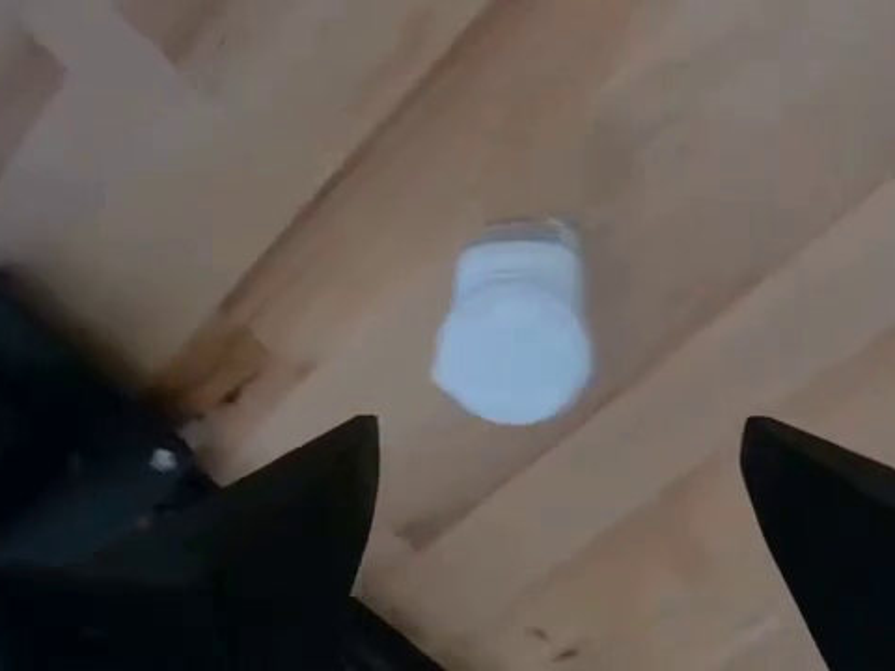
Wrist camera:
To get the tool pointing straight at the small white-capped medicine bottle, which way do I go and by how much? No need to be exact. Spell it out. -> Left by eleven millimetres, up by two millimetres.
how far do the fingers have to go forward to get to the small white-capped medicine bottle
No need to be exact. Spell it out. -> Forty-seven millimetres.
